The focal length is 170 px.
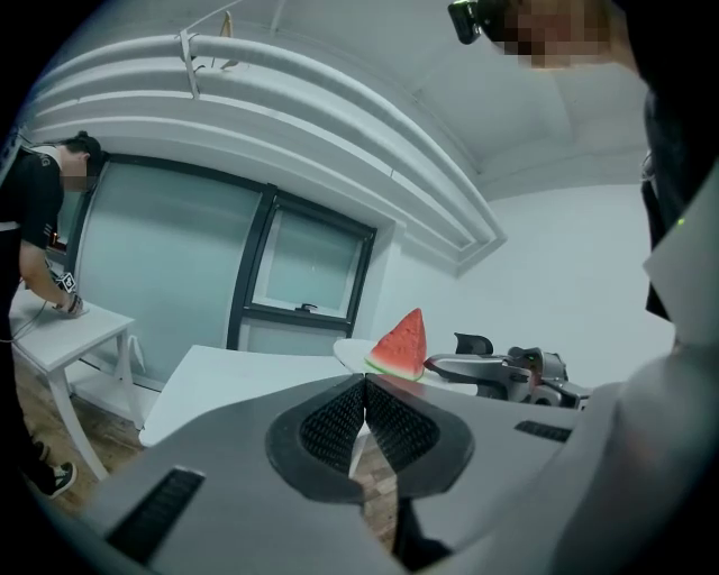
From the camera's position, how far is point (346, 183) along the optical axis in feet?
3.351

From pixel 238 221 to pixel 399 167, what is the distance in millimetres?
1143

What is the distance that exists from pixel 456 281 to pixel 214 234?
7.382 ft

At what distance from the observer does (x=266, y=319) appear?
1.101 m

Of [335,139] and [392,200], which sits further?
[392,200]

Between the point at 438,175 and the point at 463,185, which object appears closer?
the point at 463,185

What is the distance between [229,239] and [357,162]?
1.018m

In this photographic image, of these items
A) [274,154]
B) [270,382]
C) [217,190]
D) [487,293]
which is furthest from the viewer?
[487,293]

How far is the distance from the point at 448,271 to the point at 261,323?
1.817 m

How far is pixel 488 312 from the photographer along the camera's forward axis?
1.379 m

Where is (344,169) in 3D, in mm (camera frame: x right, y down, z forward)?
(-115, -817, 1019)

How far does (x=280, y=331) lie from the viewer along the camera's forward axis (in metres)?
1.212

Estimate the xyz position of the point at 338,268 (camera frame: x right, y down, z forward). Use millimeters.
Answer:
(-188, -160, 1401)

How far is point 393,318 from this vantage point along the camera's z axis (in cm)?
136.7

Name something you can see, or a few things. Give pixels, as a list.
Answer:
- wedge [401,345]

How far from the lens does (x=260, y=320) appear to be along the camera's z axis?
113.3cm

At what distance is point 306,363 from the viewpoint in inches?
33.55

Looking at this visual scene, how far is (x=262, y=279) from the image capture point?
1.122 metres
